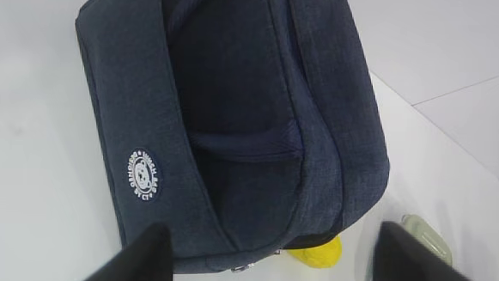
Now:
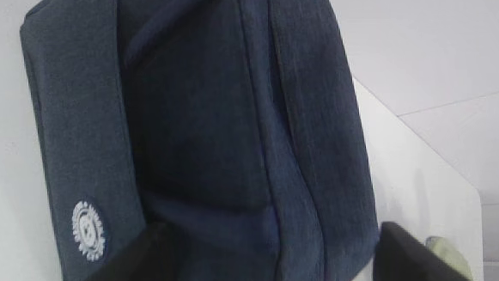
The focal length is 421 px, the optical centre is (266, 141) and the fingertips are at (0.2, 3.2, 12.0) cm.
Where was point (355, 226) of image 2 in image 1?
[368, 160]
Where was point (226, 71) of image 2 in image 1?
[252, 22]
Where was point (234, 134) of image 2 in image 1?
[262, 71]
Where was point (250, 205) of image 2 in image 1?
[277, 123]
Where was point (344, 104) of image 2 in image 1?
[353, 57]
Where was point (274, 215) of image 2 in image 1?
[297, 126]
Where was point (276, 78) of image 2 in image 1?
[293, 38]
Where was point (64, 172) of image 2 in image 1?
[119, 131]
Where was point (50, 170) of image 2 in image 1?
[106, 134]
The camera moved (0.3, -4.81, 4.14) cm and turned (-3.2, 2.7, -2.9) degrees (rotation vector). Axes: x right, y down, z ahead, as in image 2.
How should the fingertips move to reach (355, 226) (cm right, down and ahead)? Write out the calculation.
Same point in image 1: (368, 160)
Lens distortion: small
Without the rotation = (368, 160) rotated by (3.2, -2.7, 2.9) degrees = (347, 141)
Disparity in y = 141 - 226 = -85 px
Pixels from centre = 141 - 141 = 0 px
Depth = (focal length * move down - pixels from centre * move ahead) / disparity = (421 * (-4.81) - 0 * 4.14) / (-85) = (-2025.01 - 0) / (-85) = -2025.01 / (-85) = 23.8 cm
Right of the camera = (x - centre x) * depth / focal length = (355 - 266) * 23.8 / 421 = 5.0 cm
Down from the camera = (y - centre y) * depth / focal length = (226 - 141) * 23.8 / 421 = 4.8 cm
Offset = (right, down, depth) - fingertips = (5.0, 4.8, 23.8) - (0.2, 3.2, 12.0) = (4.8, 1.6, 11.8) cm
Between the fingers? no
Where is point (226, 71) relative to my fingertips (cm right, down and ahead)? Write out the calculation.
Same point in image 1: (252, 22)
Lens distortion: small
Without the rotation = (252, 22) rotated by (3.2, -2.7, 2.9) degrees = (238, -5)
Disparity in y = -5 - 71 = -76 px
Pixels from centre = -5 - 141 = -146 px
Depth = (focal length * move down - pixels from centre * move ahead) / disparity = (421 * (-4.81) - (-146) * 4.14) / (-76) = (-2025.01 - (-604.44)) / (-76) = -1420.57 / (-76) = 18.7 cm
Right of the camera = (x - centre x) * depth / focal length = (226 - 266) * 18.7 / 421 = -1.8 cm
Down from the camera = (y - centre y) * depth / focal length = (71 - 141) * 18.7 / 421 = -3.1 cm
Offset = (right, down, depth) - fingertips = (-1.8, -3.1, 18.7) - (0.2, 3.2, 12.0) = (-2.0, -6.3, 6.7) cm
Between the fingers? no
